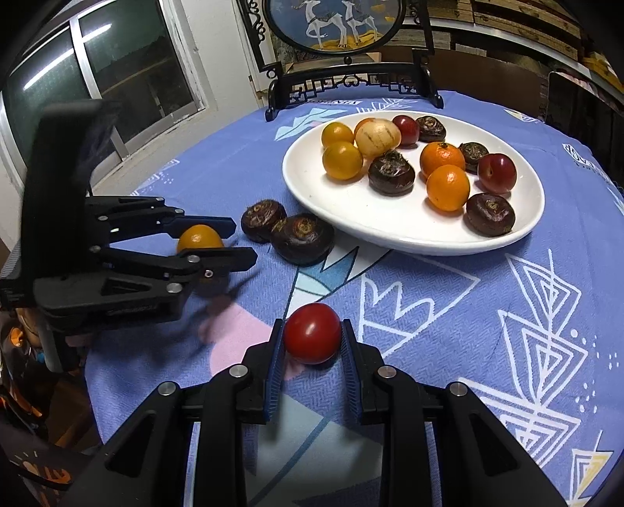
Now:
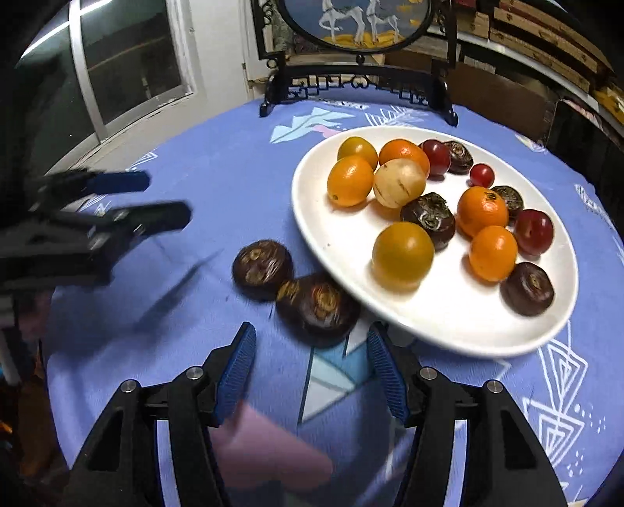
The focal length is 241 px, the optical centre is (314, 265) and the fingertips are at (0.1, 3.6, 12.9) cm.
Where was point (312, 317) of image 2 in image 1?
[294, 238]
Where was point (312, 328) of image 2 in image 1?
[293, 246]
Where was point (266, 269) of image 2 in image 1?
[264, 215]
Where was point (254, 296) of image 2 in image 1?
[258, 239]
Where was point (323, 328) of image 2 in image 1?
[302, 244]
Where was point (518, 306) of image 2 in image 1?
[480, 229]
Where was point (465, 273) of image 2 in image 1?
[427, 209]
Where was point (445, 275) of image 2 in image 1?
[407, 209]
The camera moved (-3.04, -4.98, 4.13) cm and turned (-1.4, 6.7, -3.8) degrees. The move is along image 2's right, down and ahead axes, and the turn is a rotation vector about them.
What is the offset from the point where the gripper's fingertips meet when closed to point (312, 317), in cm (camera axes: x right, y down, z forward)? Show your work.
Match in image 1: (294, 238)
Lens distortion: small
Without the rotation = (294, 238) rotated by (1.4, -6.7, 3.8) degrees = (267, 229)
Parallax in y = 229 - 317 = -88 px
Pixels from centre = 229 - 265 = -36 px
Depth = (focal length * move down - pixels from centre * move ahead) / parallax = (241 * (-4.98) - (-36) * 4.13) / (-88) = (-1200.18 - (-148.68)) / (-88) = -1051.5 / (-88) = 11.9 cm
Right of the camera = (x - centre x) * depth / focal length = (312 - 314) * 11.9 / 241 = -0.1 cm
Down from the camera = (y - centre y) * depth / focal length = (317 - 265) * 11.9 / 241 = 2.6 cm
Offset = (right, down, depth) - fingertips = (-0.1, 2.6, 11.9) - (0.1, 3.6, 12.9) = (-0.2, -1.0, -1.0) cm
Between the fingers? maybe
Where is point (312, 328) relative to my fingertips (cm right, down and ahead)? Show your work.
Match in image 1: (293, 246)
Lens distortion: small
Without the rotation = (293, 246) rotated by (1.4, -6.7, 3.8) degrees = (266, 237)
Parallax in y = 237 - 328 = -91 px
Pixels from centre = 237 - 265 = -28 px
Depth = (focal length * move down - pixels from centre * move ahead) / parallax = (241 * (-4.98) - (-28) * 4.13) / (-91) = (-1200.18 - (-115.64)) / (-91) = -1084.54 / (-91) = 11.9 cm
Right of the camera = (x - centre x) * depth / focal length = (312 - 314) * 11.9 / 241 = -0.1 cm
Down from the camera = (y - centre y) * depth / focal length = (328 - 265) * 11.9 / 241 = 3.1 cm
Offset = (right, down, depth) - fingertips = (-0.1, 3.1, 11.9) - (0.1, 3.6, 12.9) = (-0.2, -0.5, -1.0) cm
Between the fingers? yes
